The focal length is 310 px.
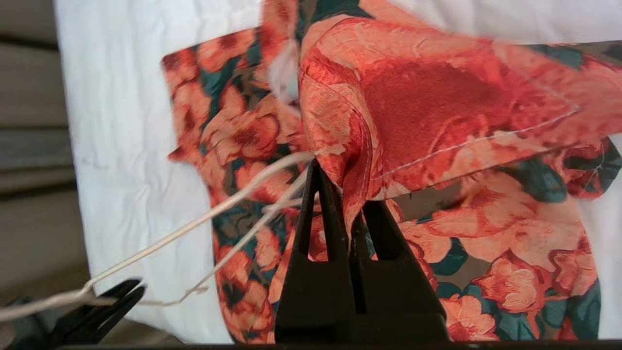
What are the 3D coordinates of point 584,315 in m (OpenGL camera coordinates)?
(0.269, -0.138, -0.302)

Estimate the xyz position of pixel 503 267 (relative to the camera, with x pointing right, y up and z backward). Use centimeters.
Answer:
(20.6, -9.9, -33.2)

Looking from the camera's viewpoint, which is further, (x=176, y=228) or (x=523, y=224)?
(x=176, y=228)

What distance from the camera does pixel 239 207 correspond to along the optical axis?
1.537 ft

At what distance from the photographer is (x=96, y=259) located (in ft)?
2.00

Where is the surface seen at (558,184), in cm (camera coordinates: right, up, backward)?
(23.0, -0.8, -28.6)

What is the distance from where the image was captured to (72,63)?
57.6cm

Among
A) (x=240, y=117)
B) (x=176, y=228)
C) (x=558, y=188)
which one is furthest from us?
(x=176, y=228)

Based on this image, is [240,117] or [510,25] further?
[240,117]

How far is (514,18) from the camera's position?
0.998ft

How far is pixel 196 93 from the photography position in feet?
1.57

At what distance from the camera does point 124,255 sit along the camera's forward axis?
22.98 inches

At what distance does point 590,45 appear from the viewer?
27.2 cm

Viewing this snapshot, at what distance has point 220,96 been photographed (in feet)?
1.50

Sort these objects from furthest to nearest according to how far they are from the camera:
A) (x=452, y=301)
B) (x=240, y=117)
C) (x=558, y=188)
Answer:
(x=240, y=117), (x=452, y=301), (x=558, y=188)

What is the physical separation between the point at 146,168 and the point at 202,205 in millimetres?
136

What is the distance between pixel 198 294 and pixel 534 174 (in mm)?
510

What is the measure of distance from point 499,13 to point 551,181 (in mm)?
174

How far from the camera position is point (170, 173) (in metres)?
0.53

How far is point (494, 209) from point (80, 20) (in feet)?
2.39

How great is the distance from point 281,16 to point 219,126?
0.17 m

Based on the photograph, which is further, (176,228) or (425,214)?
(176,228)

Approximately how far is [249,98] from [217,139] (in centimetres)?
7.8
